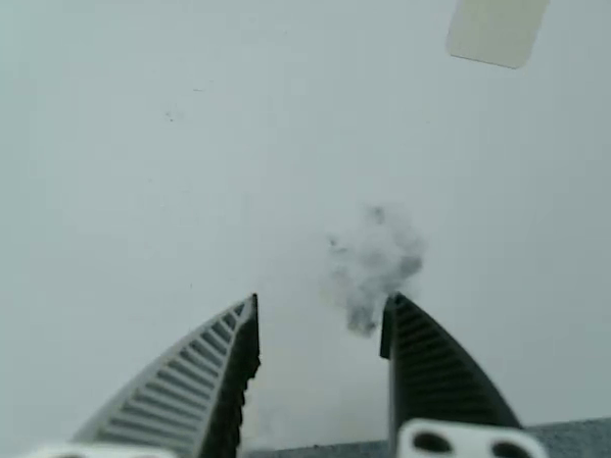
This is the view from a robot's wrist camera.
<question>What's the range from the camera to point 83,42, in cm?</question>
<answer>23.7 cm</answer>
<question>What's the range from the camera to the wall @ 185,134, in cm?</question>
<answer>26.5 cm</answer>
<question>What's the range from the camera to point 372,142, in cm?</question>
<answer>27.2 cm</answer>
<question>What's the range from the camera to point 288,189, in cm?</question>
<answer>28.1 cm</answer>
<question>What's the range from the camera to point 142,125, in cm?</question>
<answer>26.1 cm</answer>
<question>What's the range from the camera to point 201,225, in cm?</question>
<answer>28.8 cm</answer>
